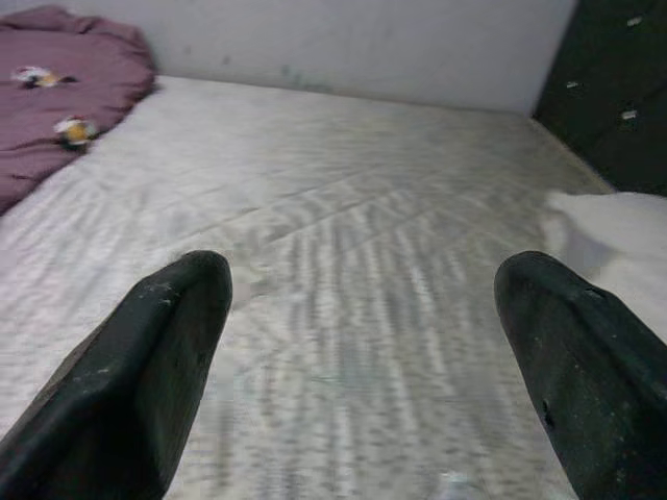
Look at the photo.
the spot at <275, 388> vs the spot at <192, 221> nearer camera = the spot at <275, 388>
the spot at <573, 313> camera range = 72 millimeters
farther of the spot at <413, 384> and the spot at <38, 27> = the spot at <38, 27>
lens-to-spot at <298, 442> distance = 436 millimeters
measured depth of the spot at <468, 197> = 905 millimeters
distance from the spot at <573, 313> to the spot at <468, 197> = 876 millimeters
